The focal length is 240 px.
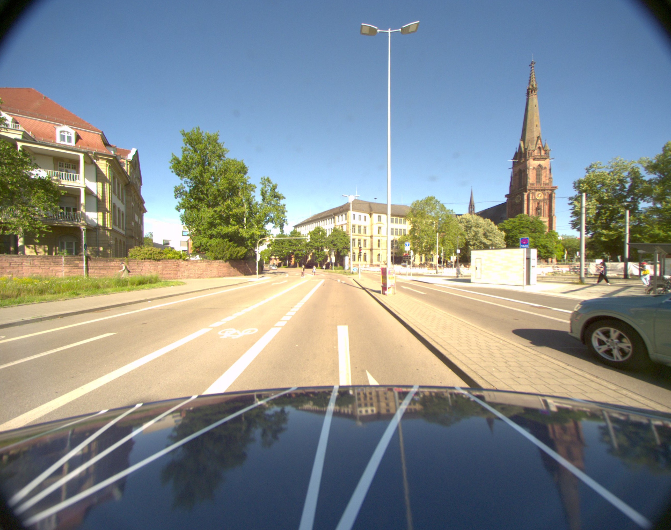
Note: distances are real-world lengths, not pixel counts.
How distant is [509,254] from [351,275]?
20.1 metres

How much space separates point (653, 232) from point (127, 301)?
61.0 meters

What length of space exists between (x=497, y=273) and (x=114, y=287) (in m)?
26.7

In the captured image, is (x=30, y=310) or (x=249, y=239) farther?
(x=249, y=239)

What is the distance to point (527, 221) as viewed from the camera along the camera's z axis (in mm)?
77584

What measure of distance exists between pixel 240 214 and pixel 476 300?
2987cm

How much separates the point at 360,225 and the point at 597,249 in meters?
54.4

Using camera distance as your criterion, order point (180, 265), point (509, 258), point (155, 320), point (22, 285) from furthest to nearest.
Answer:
point (180, 265) → point (509, 258) → point (22, 285) → point (155, 320)

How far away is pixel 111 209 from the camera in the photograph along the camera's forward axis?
3027cm

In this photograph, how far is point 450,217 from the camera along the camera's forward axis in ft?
199

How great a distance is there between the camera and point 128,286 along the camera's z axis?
51.3 ft

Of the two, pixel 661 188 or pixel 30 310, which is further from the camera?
pixel 661 188

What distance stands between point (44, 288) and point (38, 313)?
4411 mm

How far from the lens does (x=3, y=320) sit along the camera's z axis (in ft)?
24.6

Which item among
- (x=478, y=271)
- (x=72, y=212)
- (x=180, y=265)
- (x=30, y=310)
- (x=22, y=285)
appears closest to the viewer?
(x=30, y=310)

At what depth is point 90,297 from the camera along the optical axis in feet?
38.5

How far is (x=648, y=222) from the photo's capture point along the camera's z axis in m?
34.8

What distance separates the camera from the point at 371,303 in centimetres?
1017

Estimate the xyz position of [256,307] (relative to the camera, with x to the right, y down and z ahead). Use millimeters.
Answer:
(-3367, 1657, 9892)

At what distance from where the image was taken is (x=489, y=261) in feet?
62.2

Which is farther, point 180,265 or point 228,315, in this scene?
point 180,265

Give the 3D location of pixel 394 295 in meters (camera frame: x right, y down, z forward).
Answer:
(2.70, 1.32, 11.06)

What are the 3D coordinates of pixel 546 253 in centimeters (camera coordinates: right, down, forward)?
(6702, -455, 7536)
